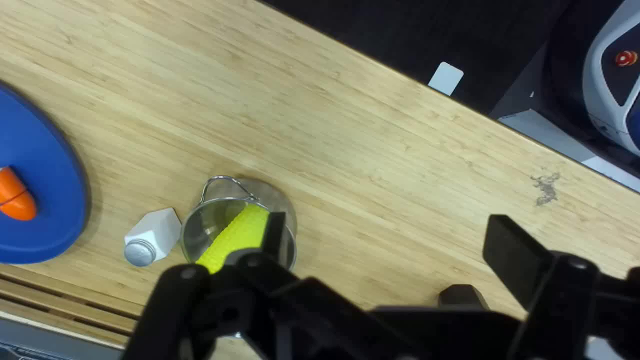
Seen from the camera, the cob located at (x=237, y=235) lies at a depth of 14.4 in.
As far as I can tell, the pot located at (x=280, y=200) is 15.0 in from the camera.
The camera sees pixel (x=305, y=131) at a depth of 14.6 in.
As far as I can tell, pixel (x=148, y=276) is 19.2 in from the camera.
The actual distance between the cob located at (x=237, y=235) and the pot located at (x=280, y=200) is close to 2.2 in.
In the real scene, pixel (x=148, y=276) and pixel (x=139, y=252) are separated by 5.1 in, point to point.
The segment joining pixel (x=186, y=111) and pixel (x=139, y=283) has a length of 10.4 in.
